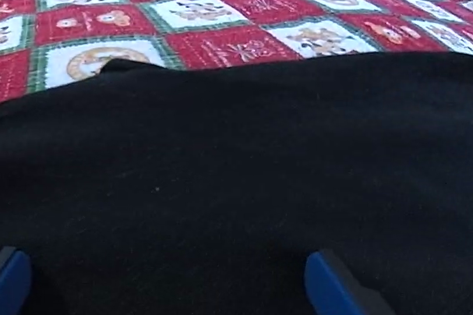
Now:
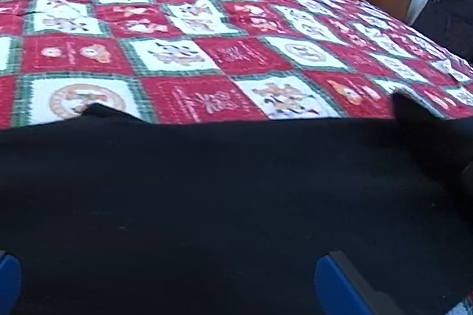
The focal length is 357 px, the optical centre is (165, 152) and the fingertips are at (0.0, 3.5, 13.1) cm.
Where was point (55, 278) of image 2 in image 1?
[80, 255]
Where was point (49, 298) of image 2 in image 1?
[74, 280]
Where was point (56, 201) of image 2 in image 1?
[77, 166]
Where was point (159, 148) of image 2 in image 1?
[187, 97]
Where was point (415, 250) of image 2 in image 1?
out of view
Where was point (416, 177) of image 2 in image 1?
out of view
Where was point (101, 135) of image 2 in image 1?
[122, 89]
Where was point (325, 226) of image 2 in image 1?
[384, 169]
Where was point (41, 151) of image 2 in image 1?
[55, 115]
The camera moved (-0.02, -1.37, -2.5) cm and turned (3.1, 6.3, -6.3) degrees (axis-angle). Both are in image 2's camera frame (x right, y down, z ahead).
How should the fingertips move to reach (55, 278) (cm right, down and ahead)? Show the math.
Match in image 1: (80, 255)
Lens distortion: too large to triangulate
Depth by eye: about 13.0 cm
Right of the camera: about -4.3 cm
Down from the camera: about 5.0 cm
From the fingertips = (right, down, depth) - fingertips = (-4.3, 5.0, 13.0) - (0.0, 3.5, 13.1) = (-4.3, 1.5, -0.1) cm
Would the fingertips close on that exact spot? maybe
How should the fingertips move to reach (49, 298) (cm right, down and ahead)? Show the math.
Match in image 1: (74, 280)
Lens distortion: too large to triangulate
Depth by eye: about 12.4 cm
Right of the camera: about -4.5 cm
Down from the camera: about 5.6 cm
From the fingertips = (right, down, depth) - fingertips = (-4.5, 5.6, 12.4) - (0.0, 3.5, 13.1) = (-4.5, 2.1, -0.7) cm
Would the fingertips close on that exact spot? no
